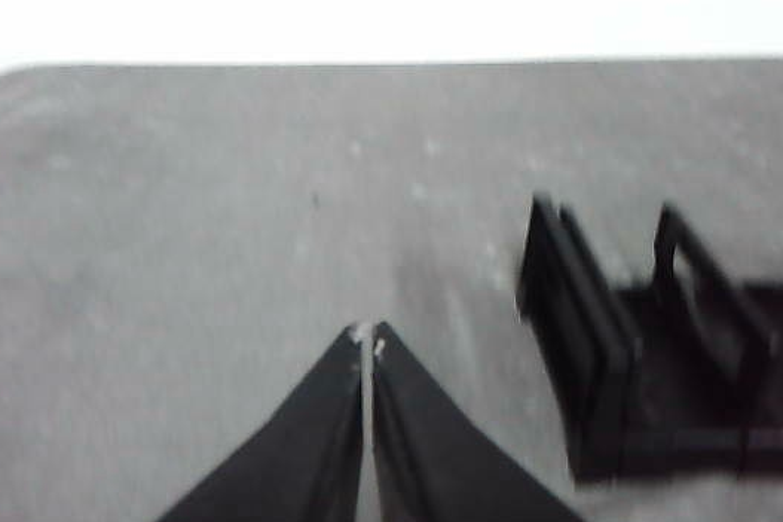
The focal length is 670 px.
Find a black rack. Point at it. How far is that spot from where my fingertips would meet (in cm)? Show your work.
Where the fingertips would meet: pixel (373, 345), depth ≈ 12.3 cm
Black rack: pixel (654, 348), depth ≈ 35.6 cm
Ahead = object depth − fingertip depth = 35.6 − 12.3 = 23.3 cm
Right of the fingertips ≈ 15.0 cm
Down from the fingertips ≈ 5.7 cm
Total distance = √(ahead² + right² + down²) = √(23.3² + 15.0² + 5.7²) = 28.3 cm
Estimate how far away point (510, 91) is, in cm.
66.3
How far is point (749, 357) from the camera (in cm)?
27.9
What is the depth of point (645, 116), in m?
0.609
